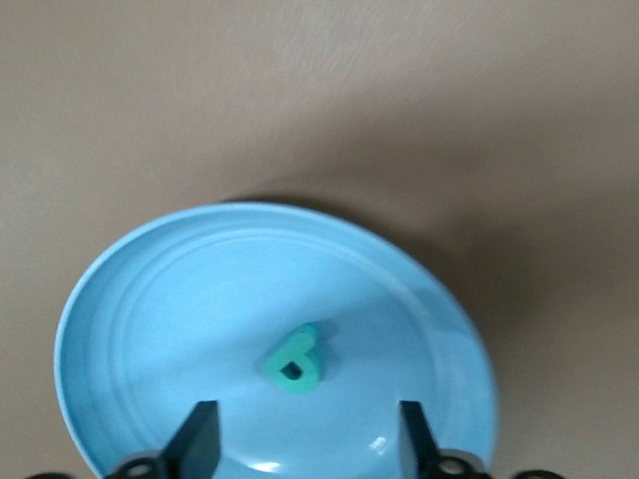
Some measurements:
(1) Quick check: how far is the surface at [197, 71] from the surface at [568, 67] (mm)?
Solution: 141mm.
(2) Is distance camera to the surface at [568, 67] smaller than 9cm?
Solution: No.
